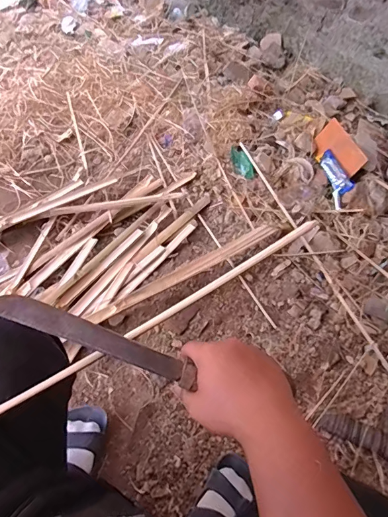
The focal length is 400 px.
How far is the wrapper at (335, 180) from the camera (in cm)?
112.3
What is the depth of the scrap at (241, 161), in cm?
118.0
